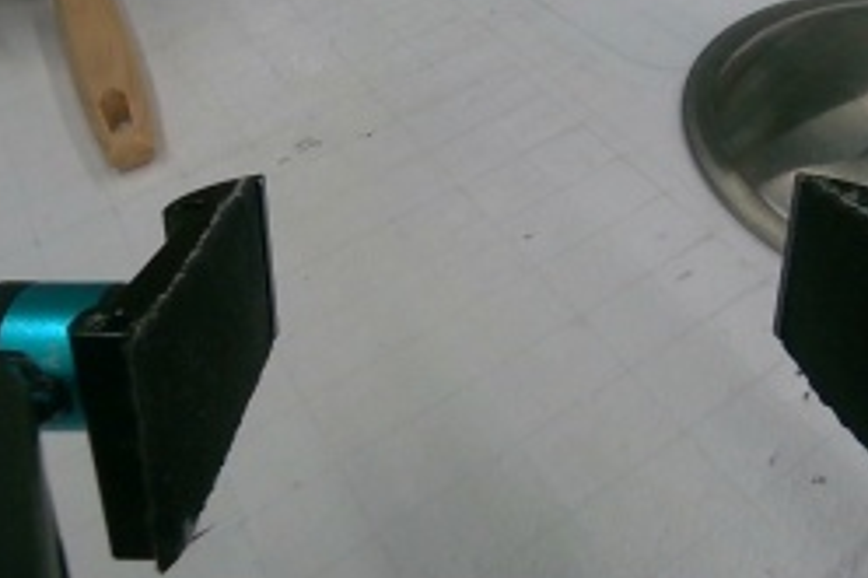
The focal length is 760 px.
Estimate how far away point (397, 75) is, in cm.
27.6
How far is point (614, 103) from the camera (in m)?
0.255
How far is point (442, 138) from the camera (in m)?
0.251
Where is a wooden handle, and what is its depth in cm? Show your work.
Pixel: (99, 47)
Edges: (75, 73), (139, 52)
Span in the image = sqrt((139 - 75)^2 + (73 - 52)^2) = 67 px
True span ≈ 2.3 cm
Depth = focal length * true span / span in the image = 760 * 2.3 / 67 = 26.1 cm
